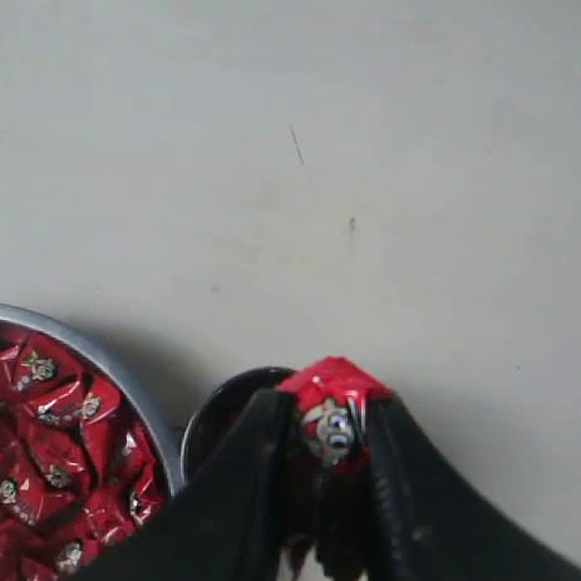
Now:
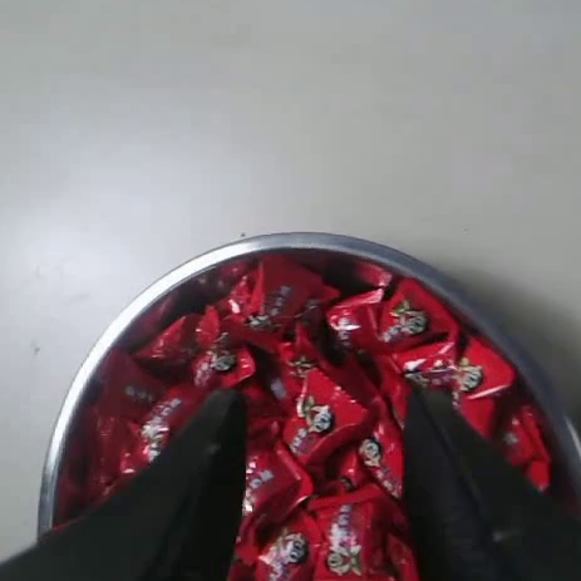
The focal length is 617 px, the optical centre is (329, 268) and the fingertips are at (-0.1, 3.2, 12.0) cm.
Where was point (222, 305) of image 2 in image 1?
out of view
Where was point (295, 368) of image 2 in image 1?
out of view
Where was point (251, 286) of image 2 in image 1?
out of view
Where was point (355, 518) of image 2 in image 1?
out of view
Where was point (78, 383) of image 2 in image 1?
out of view
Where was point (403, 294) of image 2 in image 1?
[32, 346]
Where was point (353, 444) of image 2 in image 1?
out of view
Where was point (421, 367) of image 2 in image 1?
[52, 407]
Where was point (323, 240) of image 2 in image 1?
out of view
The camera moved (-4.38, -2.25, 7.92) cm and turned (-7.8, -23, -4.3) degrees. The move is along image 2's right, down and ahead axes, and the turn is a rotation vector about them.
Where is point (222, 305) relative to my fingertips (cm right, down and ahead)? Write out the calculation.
Match in image 1: out of view, so can't triangulate
Estimated depth ~ 28.5 cm
Right of the camera = (x - centre x) * depth / focal length = (222 - 329) * 28.5 / 617 = -4.9 cm
Down from the camera = (y - centre y) * depth / focal length = (305 - 268) * 28.5 / 617 = 1.7 cm
Offset = (right, down, depth) - fingertips = (-4.9, 1.7, 28.5) - (-0.1, 3.2, 12.0) = (-4.8, -1.5, 16.5) cm
If I closed now, would that point be between the fingertips? no
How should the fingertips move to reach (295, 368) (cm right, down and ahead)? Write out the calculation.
Match in image 1: out of view, so can't triangulate
Estimated depth ~ 26.4 cm
Right of the camera = (x - centre x) * depth / focal length = (295 - 329) * 26.4 / 617 = -1.5 cm
Down from the camera = (y - centre y) * depth / focal length = (368 - 268) * 26.4 / 617 = 4.3 cm
Offset = (right, down, depth) - fingertips = (-1.5, 4.3, 26.4) - (-0.1, 3.2, 12.0) = (-1.4, 1.1, 14.4) cm
If I closed now, would that point be between the fingertips? no
